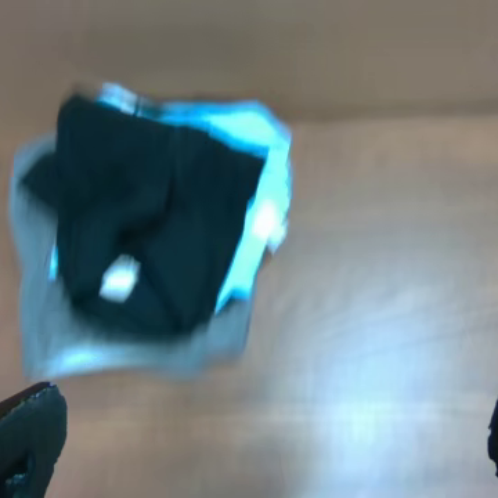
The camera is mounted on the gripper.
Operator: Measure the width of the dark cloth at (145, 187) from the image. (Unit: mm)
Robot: approximately 204 millimeters
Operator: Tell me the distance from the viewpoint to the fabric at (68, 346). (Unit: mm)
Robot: approximately 436 millimeters
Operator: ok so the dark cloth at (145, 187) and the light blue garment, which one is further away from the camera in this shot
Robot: the light blue garment
